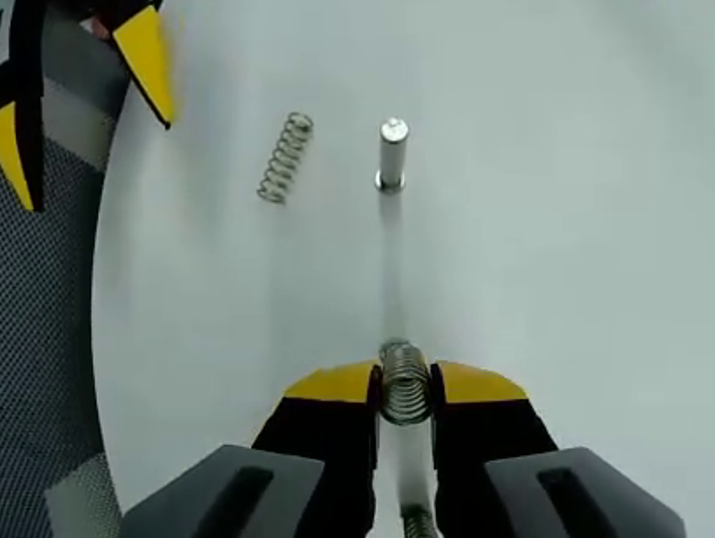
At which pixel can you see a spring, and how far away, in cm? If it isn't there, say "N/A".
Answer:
(408, 387), 11.9 cm
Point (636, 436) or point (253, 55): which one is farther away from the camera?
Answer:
It's point (253, 55).
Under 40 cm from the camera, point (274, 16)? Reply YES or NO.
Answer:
YES.
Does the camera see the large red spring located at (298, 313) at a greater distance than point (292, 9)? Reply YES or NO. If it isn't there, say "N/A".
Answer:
N/A
